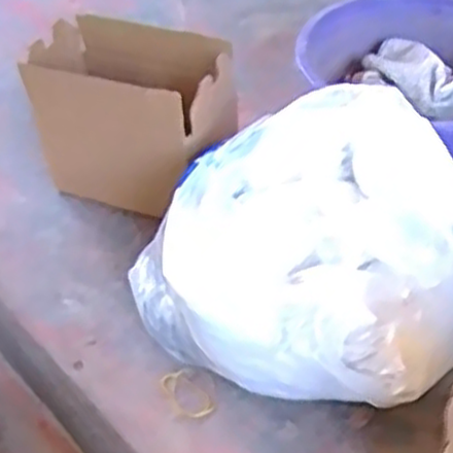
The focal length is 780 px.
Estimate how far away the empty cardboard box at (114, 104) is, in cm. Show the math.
Opposite edges: (33, 115), (238, 115)
True span ≈ 22.3 cm
Span in the image = 238 − 33 = 205 px
Distance = focal length × true span / span in the image = 780 × 22.3 / 205 = 84.8 cm
